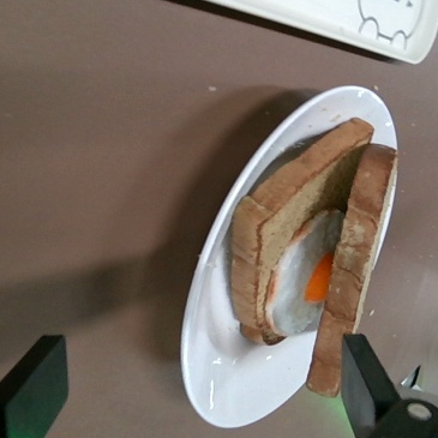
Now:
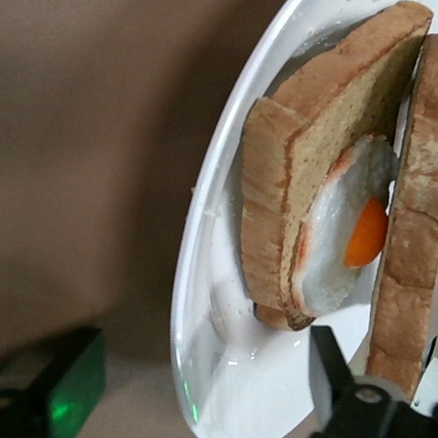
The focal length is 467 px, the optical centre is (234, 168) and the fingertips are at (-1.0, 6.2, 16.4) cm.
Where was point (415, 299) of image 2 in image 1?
[343, 327]
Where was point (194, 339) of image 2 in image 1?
[198, 342]
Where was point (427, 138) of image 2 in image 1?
[354, 222]
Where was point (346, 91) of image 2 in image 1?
[302, 190]
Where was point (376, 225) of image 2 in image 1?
[326, 273]
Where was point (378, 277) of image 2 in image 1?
[325, 310]
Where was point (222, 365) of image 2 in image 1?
[211, 363]
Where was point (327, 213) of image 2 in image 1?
[290, 264]
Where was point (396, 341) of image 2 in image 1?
[328, 355]
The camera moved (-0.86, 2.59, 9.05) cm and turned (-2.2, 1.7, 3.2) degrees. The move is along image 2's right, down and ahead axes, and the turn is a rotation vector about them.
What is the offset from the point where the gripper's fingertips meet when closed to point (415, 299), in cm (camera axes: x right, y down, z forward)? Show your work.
Match in image 1: (343, 327)
Lens distortion: small
With the camera's turn undone = (343, 327) rotated by (2.2, -1.7, -3.2) degrees = (335, 300)
Disparity in x = 335 - 415 = -80 px
Pixels from centre = 335 - 234 = 101 px
Depth = (focal length * move right - pixels from centre * move ahead) / disparity = (467 * (-0.86) - 101 * 9.05) / (-80) = (-401.62 - 914.05) / (-80) = -1315.67 / (-80) = 16.4 cm
Right of the camera = (x - centre x) * depth / focal length = (415 - 234) * 16.4 / 467 = 6.4 cm
Down from the camera = (y - centre y) * depth / focal length = (299 - 168) * 16.4 / 467 = 4.6 cm
Offset = (right, down, depth) - fingertips = (6.4, 4.6, 16.4) - (-1.0, 6.2, 16.4) = (7.4, -1.6, 0.0) cm
Between the fingers? no
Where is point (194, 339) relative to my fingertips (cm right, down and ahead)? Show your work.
Match in image 1: (198, 342)
Lens distortion: small, but the shift is too small to rely on once the turn is undone
Depth by eye: about 14.7 cm
Right of the camera = (x - centre x) * depth / focal length = (194 - 234) * 14.7 / 467 = -1.3 cm
Down from the camera = (y - centre y) * depth / focal length = (339 - 168) * 14.7 / 467 = 5.4 cm
Offset = (right, down, depth) - fingertips = (-1.3, 5.4, 14.7) - (-1.0, 6.2, 16.4) = (-0.3, -0.8, -1.7) cm
Between the fingers? yes
